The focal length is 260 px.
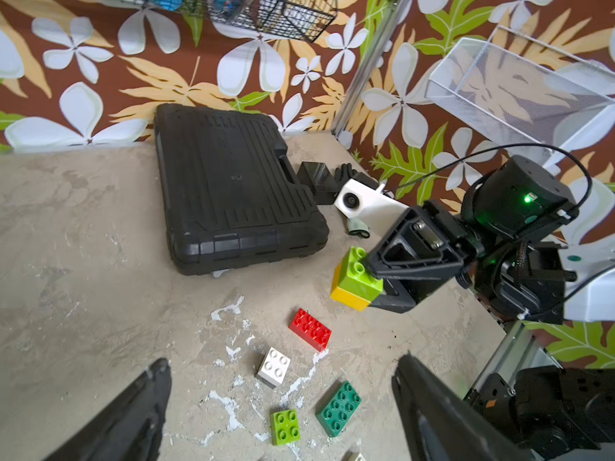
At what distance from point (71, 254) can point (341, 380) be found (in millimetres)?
445

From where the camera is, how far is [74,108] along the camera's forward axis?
0.444 metres

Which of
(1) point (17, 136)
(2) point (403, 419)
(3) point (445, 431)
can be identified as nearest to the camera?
(3) point (445, 431)

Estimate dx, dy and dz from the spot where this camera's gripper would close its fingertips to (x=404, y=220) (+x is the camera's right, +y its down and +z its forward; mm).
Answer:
(94, -57, 146)

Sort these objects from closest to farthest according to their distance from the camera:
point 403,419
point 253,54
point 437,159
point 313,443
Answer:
point 403,419 < point 313,443 < point 253,54 < point 437,159

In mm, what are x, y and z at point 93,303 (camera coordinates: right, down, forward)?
(-292, 94, 333)

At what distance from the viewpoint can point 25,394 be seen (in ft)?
0.859

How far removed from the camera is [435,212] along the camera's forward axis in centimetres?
25.2

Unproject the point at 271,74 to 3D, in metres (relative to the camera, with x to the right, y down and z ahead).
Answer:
(-0.093, -0.368, 0.639)

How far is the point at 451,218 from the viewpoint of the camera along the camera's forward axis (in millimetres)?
250

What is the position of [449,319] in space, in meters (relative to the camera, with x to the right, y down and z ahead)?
(0.306, 0.181, 0.587)

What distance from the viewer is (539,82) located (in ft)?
1.782

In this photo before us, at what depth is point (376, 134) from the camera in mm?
852

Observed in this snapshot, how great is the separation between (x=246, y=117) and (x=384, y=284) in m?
0.500

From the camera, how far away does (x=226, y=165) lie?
48.1 cm

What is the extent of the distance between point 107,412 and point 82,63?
0.568m

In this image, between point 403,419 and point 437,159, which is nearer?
point 403,419

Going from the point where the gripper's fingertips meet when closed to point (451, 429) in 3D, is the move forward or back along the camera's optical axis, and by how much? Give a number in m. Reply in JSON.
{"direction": "back", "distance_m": 0.024}

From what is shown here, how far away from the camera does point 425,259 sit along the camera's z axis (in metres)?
0.221

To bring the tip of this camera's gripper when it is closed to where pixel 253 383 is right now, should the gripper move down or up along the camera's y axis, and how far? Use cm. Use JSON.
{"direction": "down", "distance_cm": 15.1}

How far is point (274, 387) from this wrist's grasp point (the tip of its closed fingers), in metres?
0.314

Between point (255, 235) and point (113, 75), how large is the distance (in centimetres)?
38.8

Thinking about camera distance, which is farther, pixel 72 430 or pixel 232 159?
pixel 232 159

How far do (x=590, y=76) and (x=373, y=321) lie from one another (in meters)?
0.566

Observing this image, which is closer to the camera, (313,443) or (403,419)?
(403,419)

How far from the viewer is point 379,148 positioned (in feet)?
2.804

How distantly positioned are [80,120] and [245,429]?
580mm
